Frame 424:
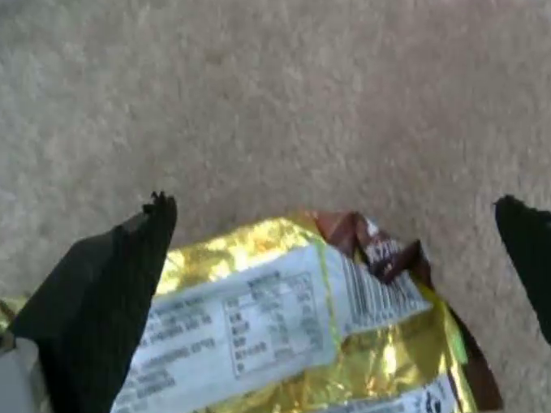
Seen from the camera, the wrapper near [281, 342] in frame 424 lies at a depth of 136 mm.
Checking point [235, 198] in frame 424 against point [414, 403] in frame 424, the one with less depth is point [414, 403] in frame 424.
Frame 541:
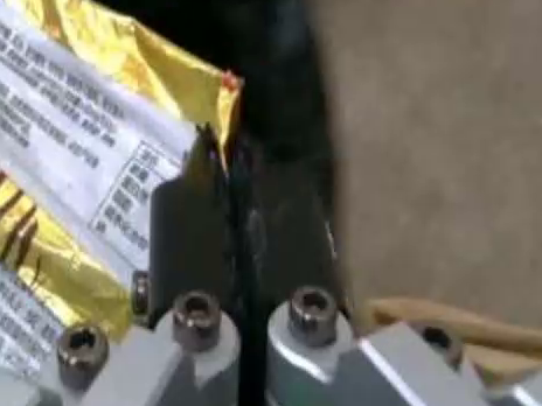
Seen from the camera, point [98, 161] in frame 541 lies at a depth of 144 mm.
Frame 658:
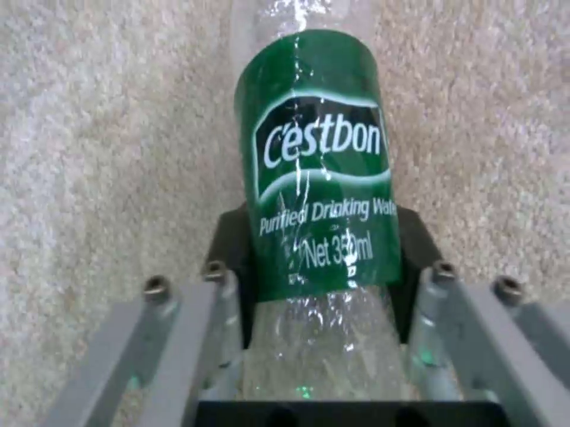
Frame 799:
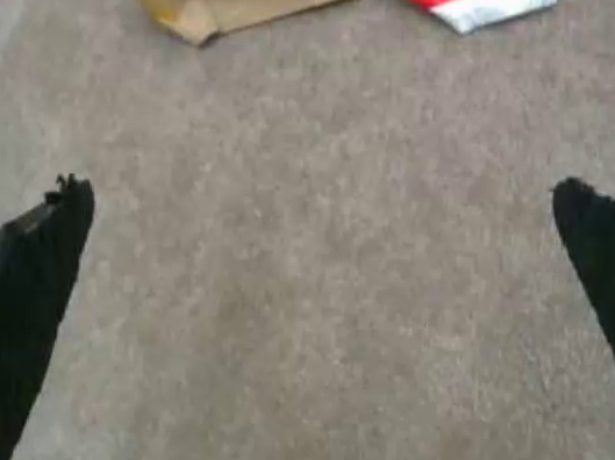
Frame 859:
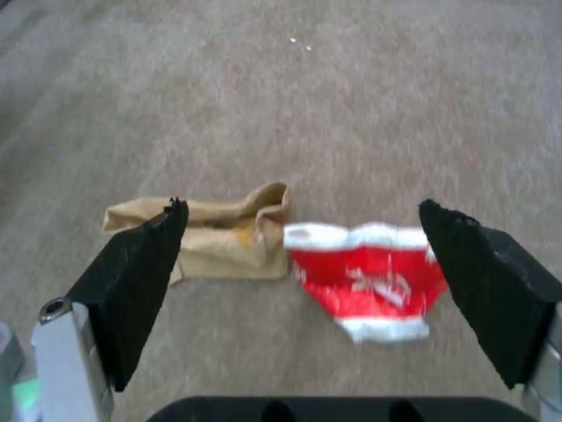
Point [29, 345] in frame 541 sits 132 mm from the camera.
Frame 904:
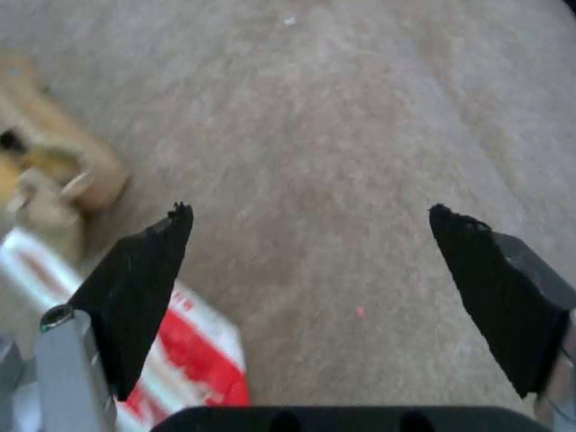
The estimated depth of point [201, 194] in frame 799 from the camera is 375 mm.
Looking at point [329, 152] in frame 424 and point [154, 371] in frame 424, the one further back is point [329, 152] in frame 424.
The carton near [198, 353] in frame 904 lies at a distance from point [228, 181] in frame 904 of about 111 mm.
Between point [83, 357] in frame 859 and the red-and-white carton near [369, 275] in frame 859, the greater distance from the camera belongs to the red-and-white carton near [369, 275] in frame 859.
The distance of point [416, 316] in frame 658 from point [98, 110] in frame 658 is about 154 mm.
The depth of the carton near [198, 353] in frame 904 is 207 mm.
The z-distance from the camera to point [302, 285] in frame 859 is 285 mm.
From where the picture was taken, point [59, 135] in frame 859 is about 420 mm away.
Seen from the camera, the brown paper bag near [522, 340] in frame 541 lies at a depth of 509 mm.
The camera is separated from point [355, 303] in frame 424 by 137 mm.
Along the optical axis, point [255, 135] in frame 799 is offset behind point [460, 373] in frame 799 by 88 mm.
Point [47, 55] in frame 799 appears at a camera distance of 461 mm.
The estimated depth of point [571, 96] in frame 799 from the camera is 356 mm.
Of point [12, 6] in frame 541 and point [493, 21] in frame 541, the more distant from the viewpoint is point [493, 21] in frame 541.
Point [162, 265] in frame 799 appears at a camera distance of 357 mm.
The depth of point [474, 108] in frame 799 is 365 mm.
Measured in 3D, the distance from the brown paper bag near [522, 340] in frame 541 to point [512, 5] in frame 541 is 465 mm.
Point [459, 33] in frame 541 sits 823 mm from the camera.
